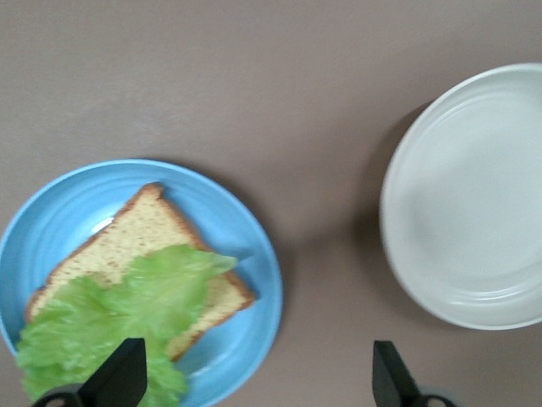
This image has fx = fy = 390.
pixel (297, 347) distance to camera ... 0.314 meters.
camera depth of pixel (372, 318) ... 0.311 meters.
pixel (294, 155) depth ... 0.288 meters.
